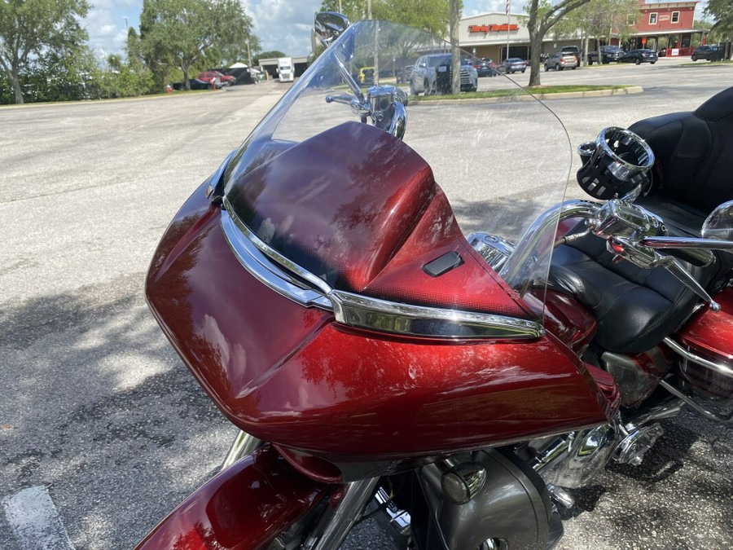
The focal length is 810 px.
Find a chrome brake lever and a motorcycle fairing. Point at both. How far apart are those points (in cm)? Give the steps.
Chrome brake lever: at (656, 261), depth: about 106.8 cm
Motorcycle fairing: at (348, 365), depth: about 93.3 cm
Difference across the image: about 42.1 cm
Depth difference = 106.8 - 93.3 = 13.5 cm
Total distance = sqrt(difference across the image^2 + depth difference^2) = sqrt(42.1^2 + 13.5^2) = 44.2 cm
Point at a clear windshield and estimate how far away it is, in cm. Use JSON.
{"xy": [447, 133], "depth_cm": 128.9}
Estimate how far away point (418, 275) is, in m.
0.980
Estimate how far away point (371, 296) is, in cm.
96.3
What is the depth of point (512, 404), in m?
0.976
